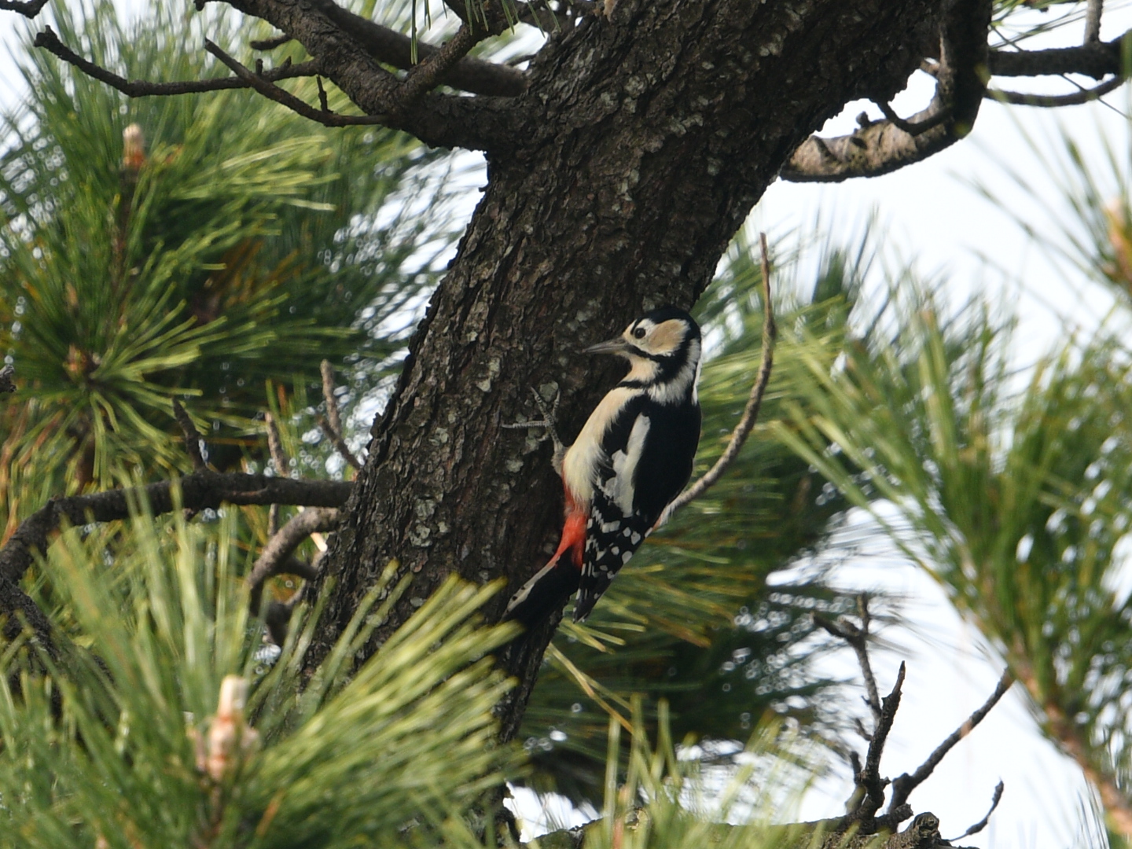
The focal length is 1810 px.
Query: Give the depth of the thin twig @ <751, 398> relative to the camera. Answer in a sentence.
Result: The thin twig @ <751, 398> sits about 1100 mm away.
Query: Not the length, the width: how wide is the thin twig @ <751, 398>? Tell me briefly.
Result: The thin twig @ <751, 398>: about 9 mm.
